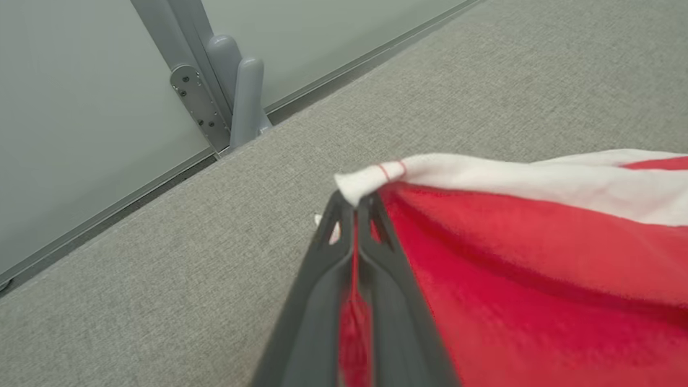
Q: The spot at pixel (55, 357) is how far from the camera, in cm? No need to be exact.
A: about 16 cm
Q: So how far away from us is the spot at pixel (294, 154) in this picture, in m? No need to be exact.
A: about 0.21 m
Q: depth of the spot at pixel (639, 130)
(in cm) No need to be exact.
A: about 20 cm
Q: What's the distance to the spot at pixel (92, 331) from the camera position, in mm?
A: about 163 mm
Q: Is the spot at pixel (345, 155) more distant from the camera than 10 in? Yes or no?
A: no
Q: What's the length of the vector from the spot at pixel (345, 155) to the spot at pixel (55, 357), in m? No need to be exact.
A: about 0.17 m
